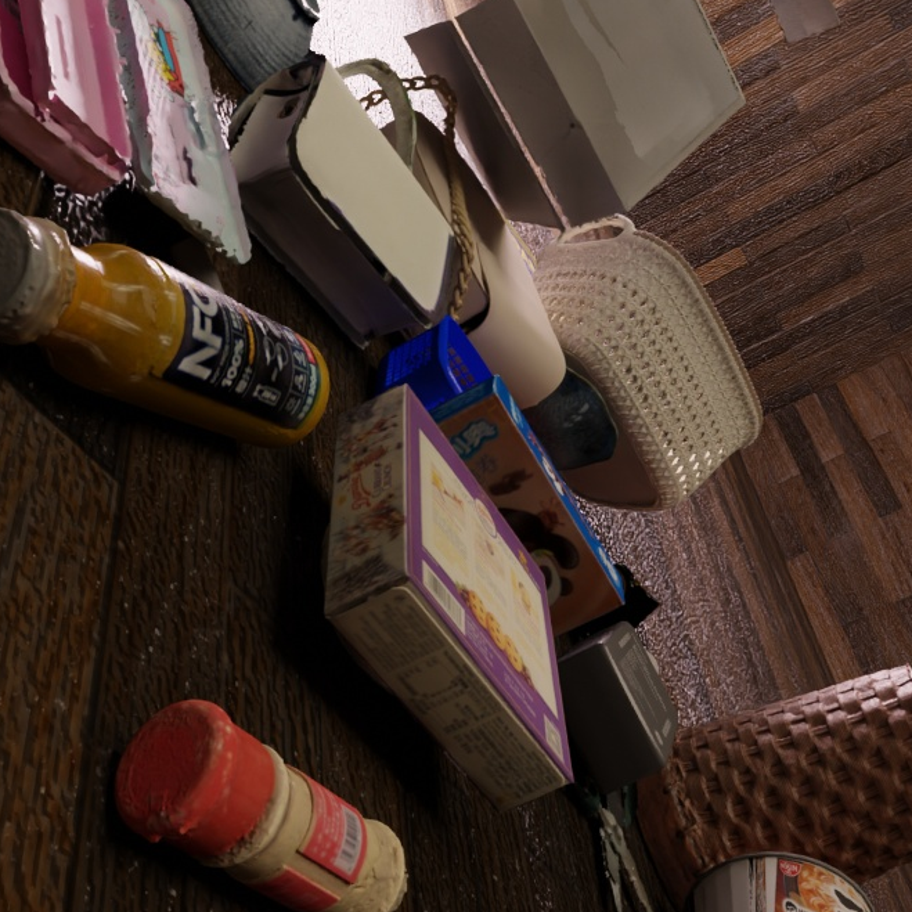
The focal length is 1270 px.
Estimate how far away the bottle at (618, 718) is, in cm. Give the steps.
Edges: (583, 640), (644, 777)
True size: about 9.9 cm
Apparent size = sqrt((644 - 583)^2 + (777 - 640)^2) = 150 px
Distance from the camera = focal length * true size / apparent size = 1270 * 9.9 / 150 = 83.8 cm
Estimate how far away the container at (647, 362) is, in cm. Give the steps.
Edges: (621, 214), (621, 508)
True size: about 25.6 cm
Apparent size = 508 - 214 = 294 px
Distance from the camera = focal length * true size / apparent size = 1270 * 25.6 / 294 = 110.6 cm
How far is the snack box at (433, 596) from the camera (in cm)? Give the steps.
Edges: (333, 455), (571, 780)
True size: about 18.5 cm
Apparent size = sqrt((571 - 333)^2 + (780 - 455)^2) = 403 px
Distance from the camera = focal length * true size / apparent size = 1270 * 18.5 / 403 = 58.3 cm
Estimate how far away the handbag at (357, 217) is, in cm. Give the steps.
Edges: (249, 93), (424, 329)
True size: about 17.8 cm
Apparent size = sqrt((424 - 249)^2 + (329 - 93)^2) = 294 px
Distance from the camera = focal length * true size / apparent size = 1270 * 17.8 / 294 = 76.9 cm
